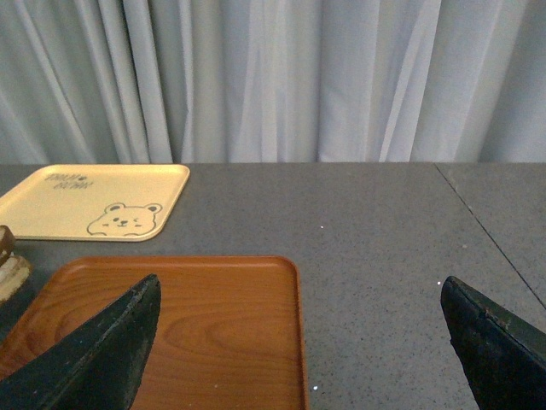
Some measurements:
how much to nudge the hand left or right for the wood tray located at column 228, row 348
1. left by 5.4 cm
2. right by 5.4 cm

1. left by 5.4 cm

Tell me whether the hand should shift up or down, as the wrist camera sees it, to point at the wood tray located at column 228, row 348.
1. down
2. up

1. down

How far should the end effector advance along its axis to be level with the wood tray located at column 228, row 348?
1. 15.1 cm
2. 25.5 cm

1. 15.1 cm

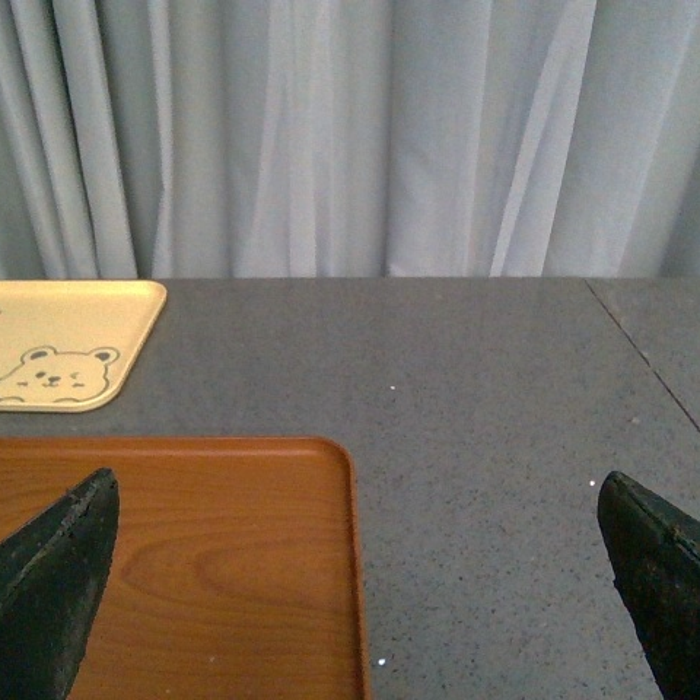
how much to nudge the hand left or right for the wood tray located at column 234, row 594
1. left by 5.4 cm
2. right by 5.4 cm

1. left by 5.4 cm

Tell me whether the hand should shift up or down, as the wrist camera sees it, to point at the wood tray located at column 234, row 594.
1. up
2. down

2. down

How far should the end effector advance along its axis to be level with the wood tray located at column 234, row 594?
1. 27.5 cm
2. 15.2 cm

2. 15.2 cm

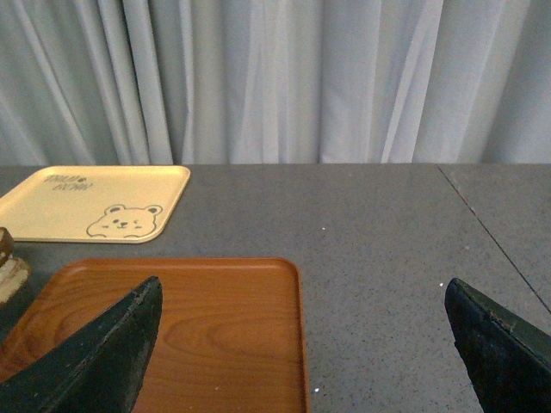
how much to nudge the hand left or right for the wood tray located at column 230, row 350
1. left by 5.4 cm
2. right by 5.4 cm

1. left by 5.4 cm

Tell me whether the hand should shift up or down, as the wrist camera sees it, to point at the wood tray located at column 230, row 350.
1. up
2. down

2. down

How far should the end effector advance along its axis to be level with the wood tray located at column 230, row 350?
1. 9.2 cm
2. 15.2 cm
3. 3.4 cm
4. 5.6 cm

2. 15.2 cm

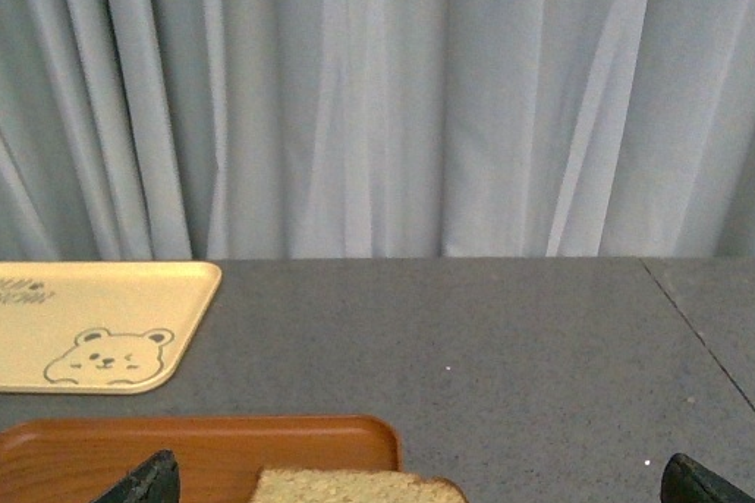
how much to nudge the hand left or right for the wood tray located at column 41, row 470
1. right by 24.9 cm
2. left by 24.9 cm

2. left by 24.9 cm

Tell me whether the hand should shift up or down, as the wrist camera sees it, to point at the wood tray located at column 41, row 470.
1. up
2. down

2. down

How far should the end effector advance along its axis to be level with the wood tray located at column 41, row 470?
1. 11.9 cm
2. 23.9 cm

2. 23.9 cm

